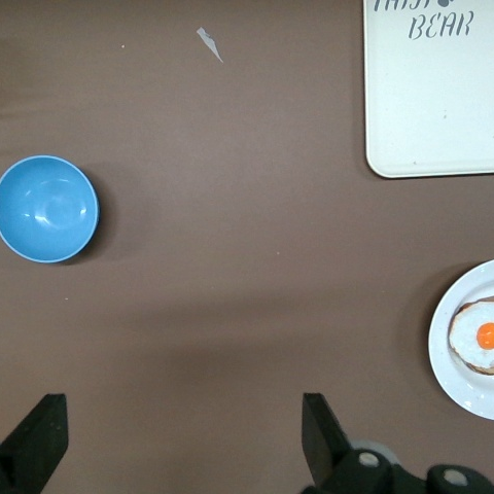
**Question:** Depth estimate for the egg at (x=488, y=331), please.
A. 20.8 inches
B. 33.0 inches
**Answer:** A. 20.8 inches

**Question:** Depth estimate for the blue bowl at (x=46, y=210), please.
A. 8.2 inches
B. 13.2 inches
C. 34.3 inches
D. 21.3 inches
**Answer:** D. 21.3 inches

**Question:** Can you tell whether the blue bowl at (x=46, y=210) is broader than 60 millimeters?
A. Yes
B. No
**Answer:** A. Yes

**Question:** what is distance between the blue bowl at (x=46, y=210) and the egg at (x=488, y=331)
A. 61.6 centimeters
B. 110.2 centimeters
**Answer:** A. 61.6 centimeters

